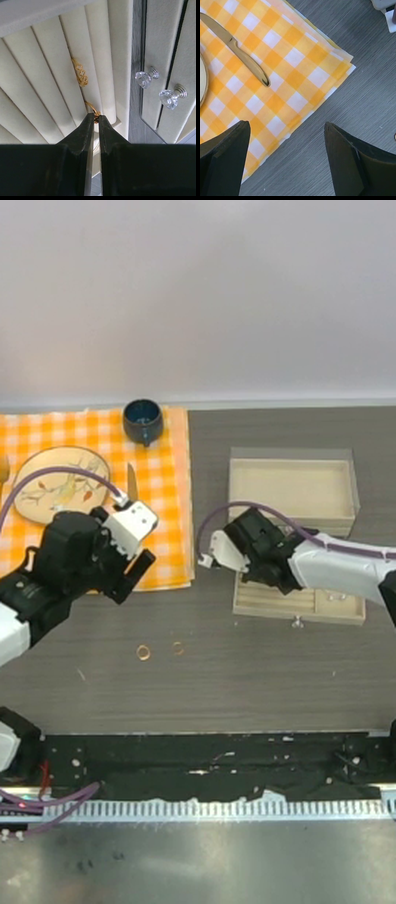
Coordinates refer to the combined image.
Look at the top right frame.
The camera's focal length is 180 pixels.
In this image, the depth of the checked cloth at (281, 61) is roughly 29 centimeters.
Going straight from the point at (358, 137) to the checked cloth at (281, 61) covers 17 centimeters.
The distance separating the point at (352, 177) and the knife at (233, 41) is roughly 30 centimeters.
Of the knife at (233, 41) and the point at (390, 149), the one sitting further away is the knife at (233, 41).
